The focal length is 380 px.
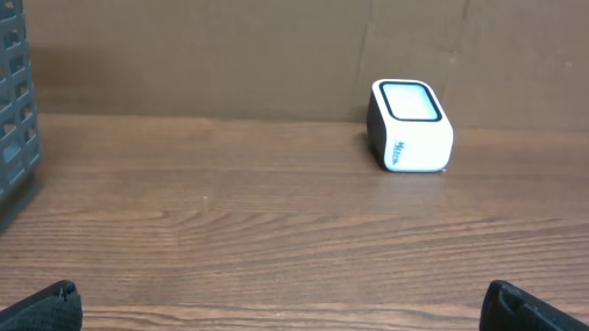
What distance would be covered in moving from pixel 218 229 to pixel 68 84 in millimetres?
399

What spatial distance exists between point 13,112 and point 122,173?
0.145 metres

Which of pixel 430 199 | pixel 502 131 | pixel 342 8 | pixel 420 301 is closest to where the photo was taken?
pixel 420 301

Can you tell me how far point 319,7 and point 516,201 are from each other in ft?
1.213

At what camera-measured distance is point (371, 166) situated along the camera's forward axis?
0.515 meters

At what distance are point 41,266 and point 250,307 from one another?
0.184 metres

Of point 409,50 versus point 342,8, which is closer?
point 342,8

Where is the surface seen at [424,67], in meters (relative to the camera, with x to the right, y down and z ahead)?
(0.206, -0.156, 0.613)

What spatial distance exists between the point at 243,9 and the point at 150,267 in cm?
39.3

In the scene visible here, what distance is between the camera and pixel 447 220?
16.61 inches

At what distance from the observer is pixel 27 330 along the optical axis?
73 millimetres

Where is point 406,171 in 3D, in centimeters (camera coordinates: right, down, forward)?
(14.7, 0.8, 50.8)

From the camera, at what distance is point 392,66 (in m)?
0.608

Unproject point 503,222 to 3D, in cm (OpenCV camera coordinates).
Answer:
(23.0, 6.3, 42.7)

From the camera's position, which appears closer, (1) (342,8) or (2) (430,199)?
(2) (430,199)

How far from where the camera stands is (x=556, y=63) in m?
0.629

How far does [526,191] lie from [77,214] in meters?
0.527

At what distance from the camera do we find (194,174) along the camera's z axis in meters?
0.460

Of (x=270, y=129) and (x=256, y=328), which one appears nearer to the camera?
(x=256, y=328)

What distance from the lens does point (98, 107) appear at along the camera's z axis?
1.967 ft

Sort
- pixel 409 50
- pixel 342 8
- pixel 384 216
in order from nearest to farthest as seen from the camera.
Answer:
pixel 384 216, pixel 342 8, pixel 409 50

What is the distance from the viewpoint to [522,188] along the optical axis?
49.4cm

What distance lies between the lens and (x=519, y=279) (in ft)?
1.151
